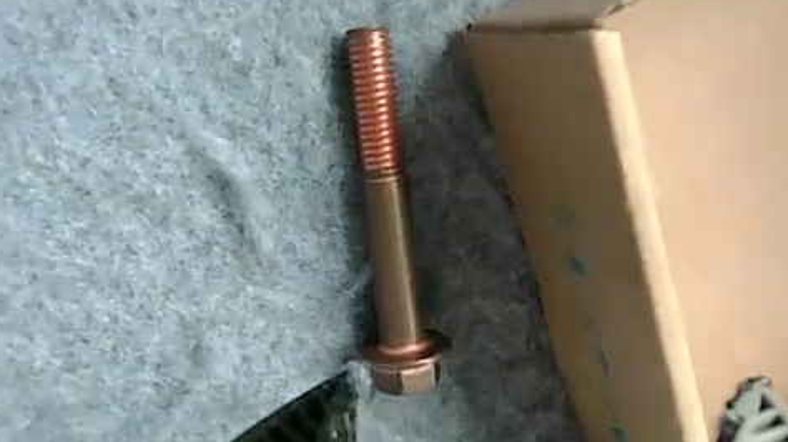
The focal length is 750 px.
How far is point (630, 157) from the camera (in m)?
0.114
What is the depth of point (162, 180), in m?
0.148
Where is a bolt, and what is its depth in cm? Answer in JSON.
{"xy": [389, 218], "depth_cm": 15.5}
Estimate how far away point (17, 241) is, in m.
0.144
